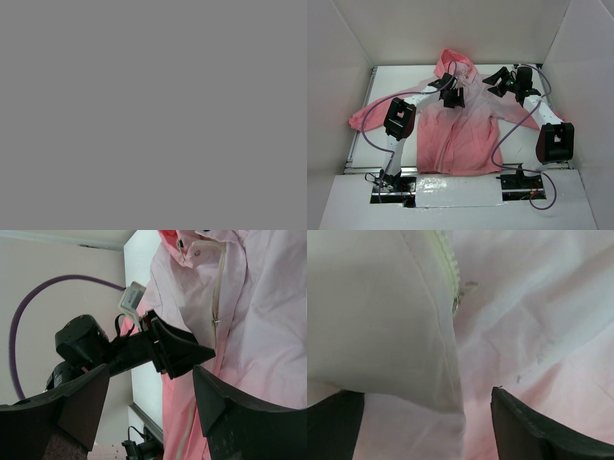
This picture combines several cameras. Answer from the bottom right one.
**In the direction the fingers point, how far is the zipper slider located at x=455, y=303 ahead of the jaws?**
Roughly 27 millimeters.

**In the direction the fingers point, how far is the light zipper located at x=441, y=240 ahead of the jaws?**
Roughly 30 millimeters.

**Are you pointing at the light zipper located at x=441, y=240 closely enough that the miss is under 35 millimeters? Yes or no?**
No.

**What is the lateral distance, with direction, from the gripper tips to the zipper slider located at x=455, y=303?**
15 millimeters to the right.

